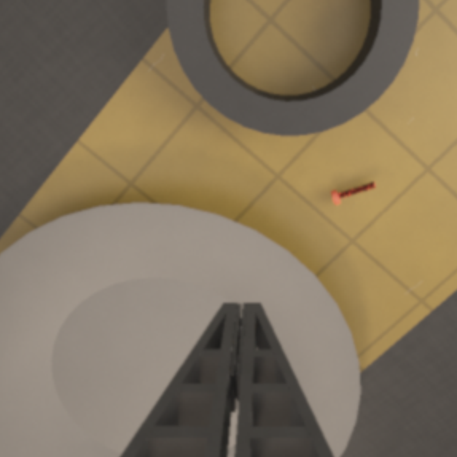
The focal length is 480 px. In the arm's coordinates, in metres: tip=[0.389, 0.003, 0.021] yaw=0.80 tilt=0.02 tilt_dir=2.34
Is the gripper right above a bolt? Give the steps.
Bolt: at (351, 191)
Going straight down, the gripper lands at: (249, 235)
Gap right in the image ≈ 0.053 m
Gap up in the image ≈ 0.019 m
Image right, in the arm's axes = (cos(yaw), sin(yaw)) = (cos(0.80), sin(0.80)) = (0.697, 0.717)
Image up, in the arm's axes = (-sin(yaw), cos(yaw)) = (-0.717, 0.697)
Move = gap right × image right + gap up × image up = 0.053 × (0.697, 0.717) + 0.019 × (-0.717, 0.697) = (0.023, 0.051) m
Goal = tip + move = (0.389, 0.003) + (0.023, 0.051) = (0.412, 0.054) m
Distance to move = √(0.023² + 0.051²) = 0.056 m
Lined up (within 0.02 m)? 0.056 ≥ 0.02, so no
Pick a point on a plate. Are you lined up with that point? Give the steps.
Plate: at (126, 330)
Going straight down, the gripper lands at: (249, 235)
Gap right in the image ≈ -0.073 m
Gap up in the image ≈ -0.064 m
Image right, in the arm's axes = (cos(yaw), sin(yaw)) = (cos(0.80), sin(0.80)) = (0.697, 0.717)
Image up, in the arm's axes = (-sin(yaw), cos(yaw)) = (-0.717, 0.697)
Move = gap right × image right + gap up × image up = -0.073 × (0.697, 0.717) + (-0.064) × (-0.717, 0.697) = (-0.005, -0.097) m
Goal = tip + move = (0.389, 0.003) + (-0.005, -0.097) = (0.384, -0.094) m
Distance to move = √((-0.005)² + (-0.097)²) = 0.097 m
Lined up (within 0.02 m)? 0.097 ≥ 0.02, so no
